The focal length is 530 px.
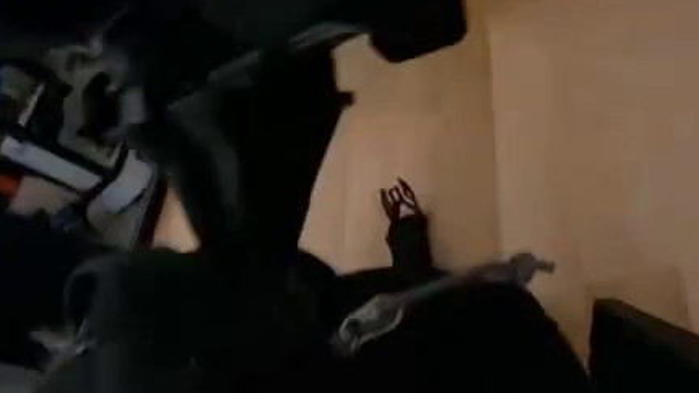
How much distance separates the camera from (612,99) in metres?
0.284

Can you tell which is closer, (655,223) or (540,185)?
(655,223)

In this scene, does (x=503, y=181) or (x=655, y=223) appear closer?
(x=655, y=223)

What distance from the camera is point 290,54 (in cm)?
16.7

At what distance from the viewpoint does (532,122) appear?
1.044ft

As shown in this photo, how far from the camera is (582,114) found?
0.295 meters

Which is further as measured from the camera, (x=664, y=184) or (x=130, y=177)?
(x=130, y=177)

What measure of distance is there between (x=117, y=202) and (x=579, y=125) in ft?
12.672

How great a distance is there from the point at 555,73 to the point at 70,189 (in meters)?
3.888

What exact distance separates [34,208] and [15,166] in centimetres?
45.3

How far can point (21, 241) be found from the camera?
331.5 centimetres

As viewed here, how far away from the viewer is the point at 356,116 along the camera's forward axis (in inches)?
18.42

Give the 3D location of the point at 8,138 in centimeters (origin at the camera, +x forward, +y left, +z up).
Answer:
(324.7, 198.1, 33.1)

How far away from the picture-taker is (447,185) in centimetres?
34.7

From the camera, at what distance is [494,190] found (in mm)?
317

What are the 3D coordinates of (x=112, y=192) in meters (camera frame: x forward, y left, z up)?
(3.663, 1.576, 0.021)

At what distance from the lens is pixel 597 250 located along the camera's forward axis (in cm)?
25.2

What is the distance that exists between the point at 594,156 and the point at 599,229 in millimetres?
44

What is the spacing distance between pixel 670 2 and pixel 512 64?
0.100 metres

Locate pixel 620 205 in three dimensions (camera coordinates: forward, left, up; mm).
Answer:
(254, -136, -4)

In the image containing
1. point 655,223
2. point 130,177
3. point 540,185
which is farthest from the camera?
point 130,177

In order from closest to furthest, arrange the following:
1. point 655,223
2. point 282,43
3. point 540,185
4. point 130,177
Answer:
1. point 282,43
2. point 655,223
3. point 540,185
4. point 130,177

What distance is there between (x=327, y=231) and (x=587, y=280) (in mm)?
220
